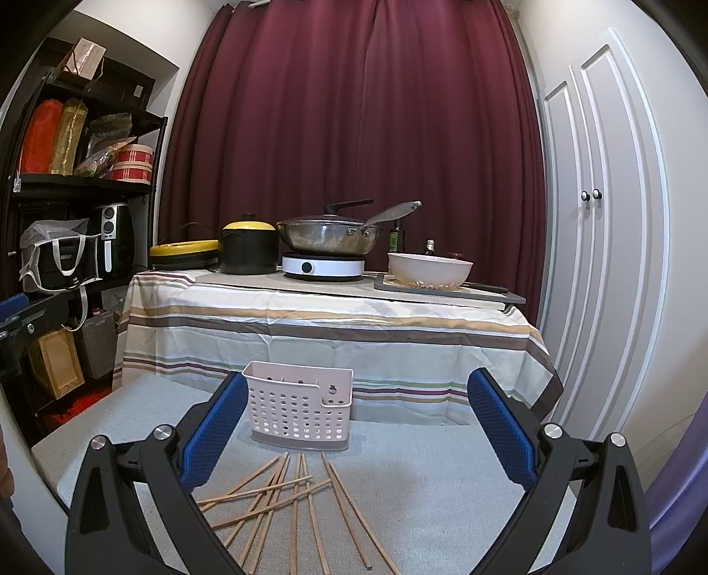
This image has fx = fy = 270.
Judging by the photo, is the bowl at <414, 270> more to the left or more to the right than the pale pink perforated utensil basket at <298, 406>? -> right
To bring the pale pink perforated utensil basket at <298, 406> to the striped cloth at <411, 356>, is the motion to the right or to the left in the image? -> right
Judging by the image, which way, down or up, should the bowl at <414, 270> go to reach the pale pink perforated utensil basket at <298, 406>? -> down
